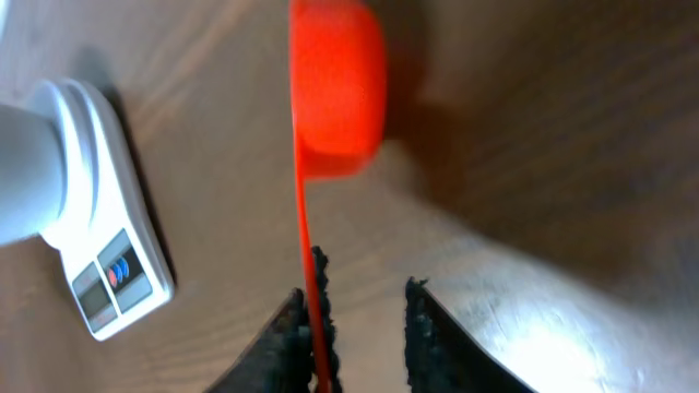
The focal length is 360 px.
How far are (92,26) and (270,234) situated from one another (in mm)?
280

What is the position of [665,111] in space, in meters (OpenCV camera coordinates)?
(0.091, -0.024, 0.100)

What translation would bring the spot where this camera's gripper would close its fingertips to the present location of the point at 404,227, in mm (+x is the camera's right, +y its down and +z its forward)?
(25, -21, 56)

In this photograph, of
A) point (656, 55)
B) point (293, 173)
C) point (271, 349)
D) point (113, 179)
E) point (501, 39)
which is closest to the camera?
point (271, 349)

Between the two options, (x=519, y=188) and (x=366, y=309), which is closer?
(x=519, y=188)

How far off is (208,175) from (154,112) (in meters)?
0.079

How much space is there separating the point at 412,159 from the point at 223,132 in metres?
0.127

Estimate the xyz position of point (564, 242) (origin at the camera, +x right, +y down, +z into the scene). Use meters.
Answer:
(0.072, 0.016, 0.117)

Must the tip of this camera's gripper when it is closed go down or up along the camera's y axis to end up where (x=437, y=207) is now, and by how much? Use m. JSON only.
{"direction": "up", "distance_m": 0.030}

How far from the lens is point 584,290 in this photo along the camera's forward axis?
11.4 centimetres

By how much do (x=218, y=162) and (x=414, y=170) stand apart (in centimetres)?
13.2

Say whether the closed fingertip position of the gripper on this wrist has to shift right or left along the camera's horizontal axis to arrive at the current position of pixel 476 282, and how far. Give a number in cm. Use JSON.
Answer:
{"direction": "right", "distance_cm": 5.0}

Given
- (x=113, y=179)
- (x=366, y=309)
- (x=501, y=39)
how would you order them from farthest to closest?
(x=113, y=179) → (x=366, y=309) → (x=501, y=39)

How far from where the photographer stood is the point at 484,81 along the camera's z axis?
128 mm

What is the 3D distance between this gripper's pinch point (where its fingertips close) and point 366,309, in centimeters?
7.3

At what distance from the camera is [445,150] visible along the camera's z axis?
5.43 inches

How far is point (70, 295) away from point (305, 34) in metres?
0.449

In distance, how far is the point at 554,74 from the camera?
115 mm

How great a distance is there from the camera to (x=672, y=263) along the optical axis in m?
0.102

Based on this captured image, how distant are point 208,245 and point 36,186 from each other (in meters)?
0.139

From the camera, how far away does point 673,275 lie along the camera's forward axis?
0.335 ft

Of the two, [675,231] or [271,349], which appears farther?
[675,231]

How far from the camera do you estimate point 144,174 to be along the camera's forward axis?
0.277 meters

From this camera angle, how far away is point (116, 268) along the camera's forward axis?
277mm

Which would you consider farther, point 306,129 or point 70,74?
point 70,74

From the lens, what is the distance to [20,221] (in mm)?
254

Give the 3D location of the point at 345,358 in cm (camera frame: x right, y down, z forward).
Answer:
(0.0, 8.1, 17.4)
